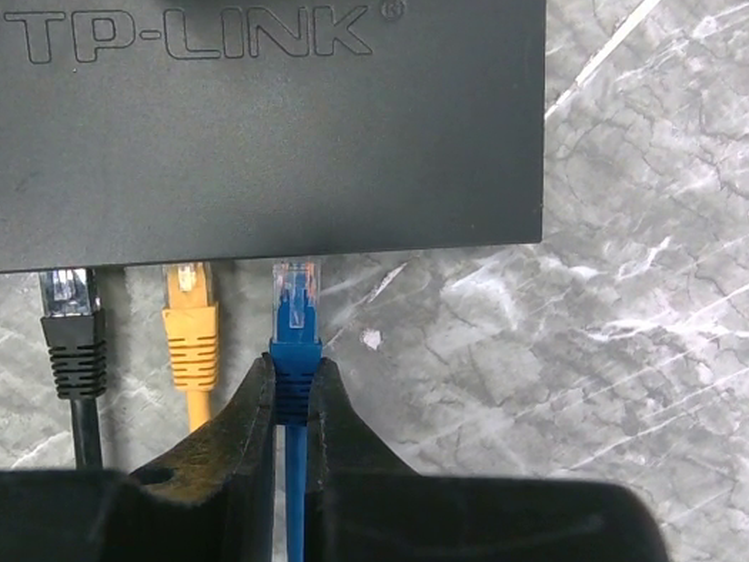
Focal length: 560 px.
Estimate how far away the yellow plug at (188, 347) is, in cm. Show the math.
Actual size ≈ 1.2 cm
Edge pixels: (168, 348), (217, 346)
Apparent size = sqrt((217 - 168)^2 + (348 - 346)^2) = 49 px
Depth = focal length * actual size / apparent size = 560 * 1.2 / 49 = 13.7 cm
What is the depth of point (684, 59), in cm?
15.7
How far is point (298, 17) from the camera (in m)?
0.121
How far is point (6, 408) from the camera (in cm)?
15.5
